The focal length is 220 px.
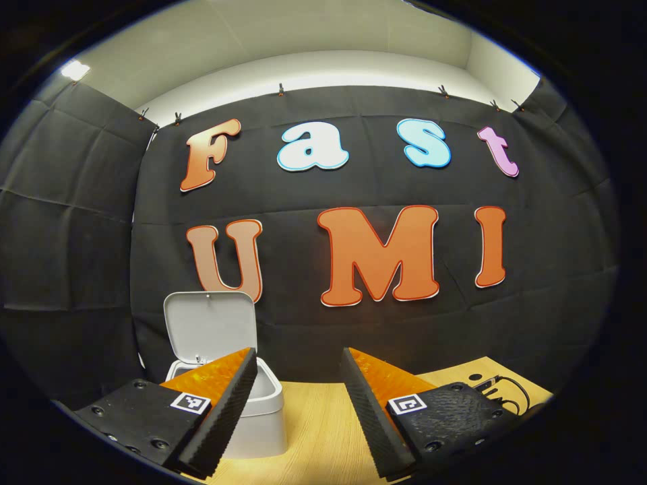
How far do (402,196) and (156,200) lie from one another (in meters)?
0.997

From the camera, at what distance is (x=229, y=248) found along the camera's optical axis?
687 mm

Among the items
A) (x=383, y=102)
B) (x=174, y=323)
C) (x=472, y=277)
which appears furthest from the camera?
(x=383, y=102)

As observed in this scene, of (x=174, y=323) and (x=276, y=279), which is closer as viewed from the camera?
(x=174, y=323)

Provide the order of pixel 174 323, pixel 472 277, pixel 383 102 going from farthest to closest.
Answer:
pixel 383 102, pixel 472 277, pixel 174 323

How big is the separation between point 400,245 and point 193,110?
1434 millimetres

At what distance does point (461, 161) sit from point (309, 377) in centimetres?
106.2

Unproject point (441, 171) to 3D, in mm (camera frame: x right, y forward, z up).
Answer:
(412, 629, 274)

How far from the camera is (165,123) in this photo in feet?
2.961

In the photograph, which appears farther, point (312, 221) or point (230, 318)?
point (312, 221)

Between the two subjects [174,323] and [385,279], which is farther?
[385,279]

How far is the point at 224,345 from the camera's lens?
1.353ft

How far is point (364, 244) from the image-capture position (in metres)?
0.636

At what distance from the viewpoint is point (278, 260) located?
2.154ft

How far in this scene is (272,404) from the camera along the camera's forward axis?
27.7 centimetres

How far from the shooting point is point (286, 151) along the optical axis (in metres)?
0.737

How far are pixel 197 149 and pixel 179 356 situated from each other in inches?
37.73

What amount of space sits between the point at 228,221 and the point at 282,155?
34.1cm

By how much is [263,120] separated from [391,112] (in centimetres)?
55.8

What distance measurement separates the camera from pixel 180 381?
0.242ft

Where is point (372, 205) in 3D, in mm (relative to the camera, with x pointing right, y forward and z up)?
(156, 661, 133)

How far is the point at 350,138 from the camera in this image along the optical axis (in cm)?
71.3

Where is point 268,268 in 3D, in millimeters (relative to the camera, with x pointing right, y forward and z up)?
(-171, 656, -93)
